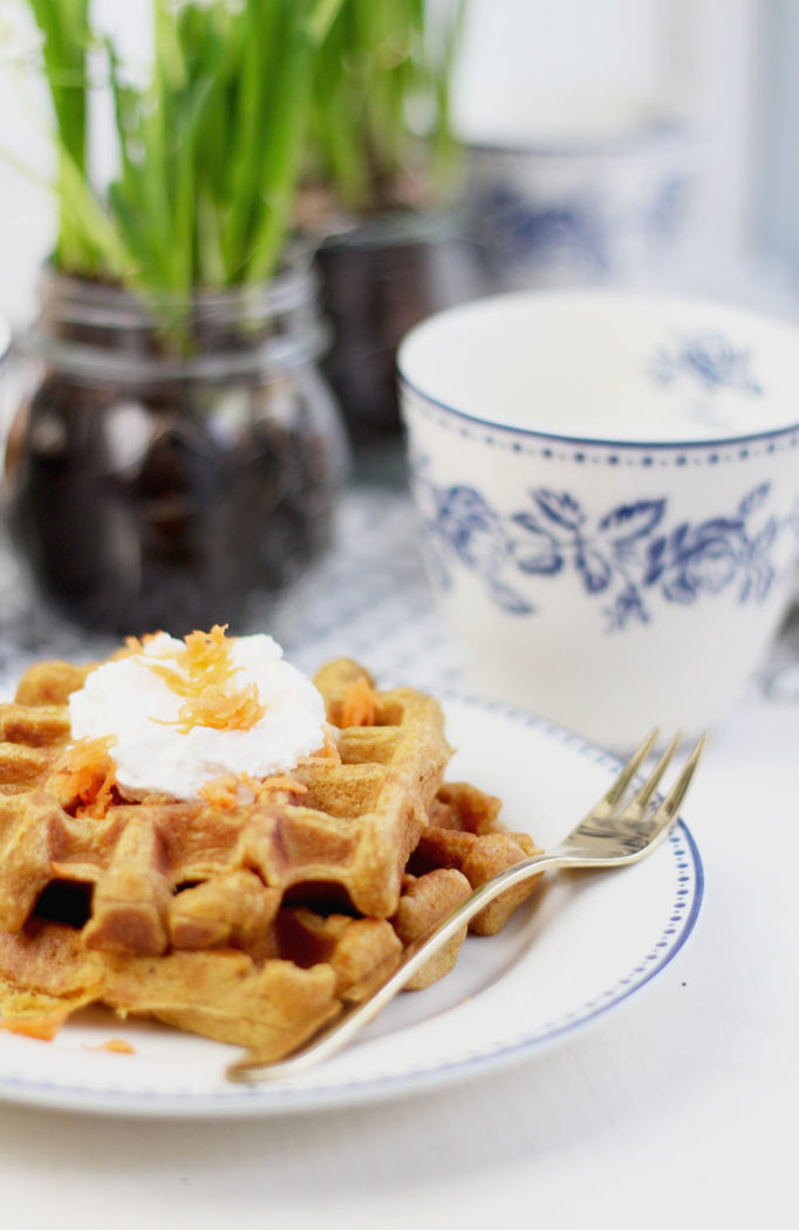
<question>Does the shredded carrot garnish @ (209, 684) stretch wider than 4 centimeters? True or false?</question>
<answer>false</answer>
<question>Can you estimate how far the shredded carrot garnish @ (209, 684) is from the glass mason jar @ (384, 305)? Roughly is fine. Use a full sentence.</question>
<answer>The distance separating the glass mason jar @ (384, 305) and the shredded carrot garnish @ (209, 684) is roughly 28 centimeters.</answer>
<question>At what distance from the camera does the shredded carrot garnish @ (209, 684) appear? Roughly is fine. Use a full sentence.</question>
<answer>The shredded carrot garnish @ (209, 684) has a depth from the camera of 52 centimeters.</answer>
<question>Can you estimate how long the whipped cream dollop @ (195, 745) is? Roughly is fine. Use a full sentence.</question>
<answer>Based on the photo, the length of the whipped cream dollop @ (195, 745) is estimated at 6 centimeters.</answer>
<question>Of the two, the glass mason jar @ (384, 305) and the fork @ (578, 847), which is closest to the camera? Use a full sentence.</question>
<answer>In the depth comparison of the glass mason jar @ (384, 305) and the fork @ (578, 847), the closer one is the fork.</answer>
